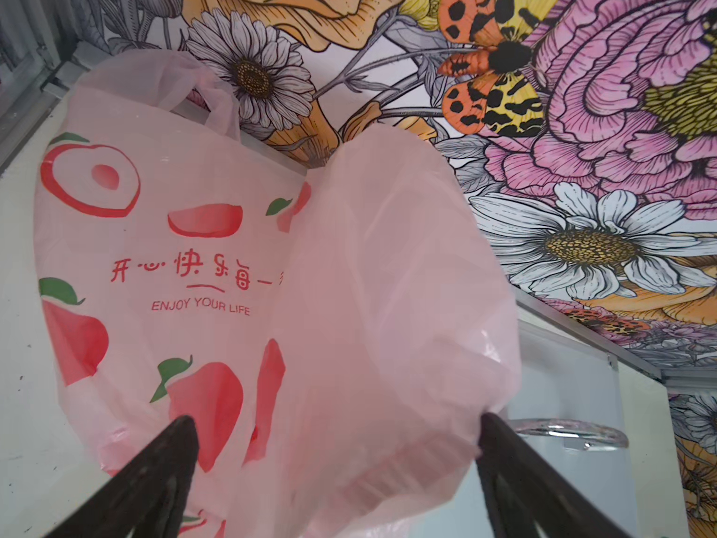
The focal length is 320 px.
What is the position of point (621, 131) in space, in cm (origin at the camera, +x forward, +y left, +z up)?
(27.4, -21.9, 10.8)

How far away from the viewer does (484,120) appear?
0.942ft

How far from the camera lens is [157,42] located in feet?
0.91

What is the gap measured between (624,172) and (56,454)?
1.724 feet

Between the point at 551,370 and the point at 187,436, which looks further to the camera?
the point at 551,370

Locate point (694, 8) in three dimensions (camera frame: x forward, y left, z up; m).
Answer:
(0.196, -0.201, 0.147)

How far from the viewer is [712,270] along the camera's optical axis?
1.363ft

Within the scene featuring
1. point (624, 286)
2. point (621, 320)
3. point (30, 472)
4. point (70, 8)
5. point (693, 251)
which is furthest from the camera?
point (621, 320)

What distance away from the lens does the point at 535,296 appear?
0.57m

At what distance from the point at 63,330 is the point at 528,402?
330 mm

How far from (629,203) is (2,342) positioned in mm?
571

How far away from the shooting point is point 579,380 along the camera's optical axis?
0.30 meters

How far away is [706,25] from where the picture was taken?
0.20 m

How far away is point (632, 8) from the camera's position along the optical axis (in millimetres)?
201

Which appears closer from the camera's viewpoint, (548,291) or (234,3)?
(234,3)

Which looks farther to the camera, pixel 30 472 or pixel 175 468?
pixel 30 472

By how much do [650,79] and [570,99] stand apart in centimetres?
4.7

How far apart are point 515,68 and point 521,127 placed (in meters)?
0.06

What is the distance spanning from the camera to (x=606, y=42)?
0.715 ft

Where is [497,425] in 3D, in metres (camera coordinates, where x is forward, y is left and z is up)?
(0.091, -0.038, -0.040)

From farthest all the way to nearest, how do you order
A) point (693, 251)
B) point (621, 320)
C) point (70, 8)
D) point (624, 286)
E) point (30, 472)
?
1. point (621, 320)
2. point (624, 286)
3. point (693, 251)
4. point (70, 8)
5. point (30, 472)

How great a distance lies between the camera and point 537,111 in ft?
0.89

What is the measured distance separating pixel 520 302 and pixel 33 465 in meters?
0.61
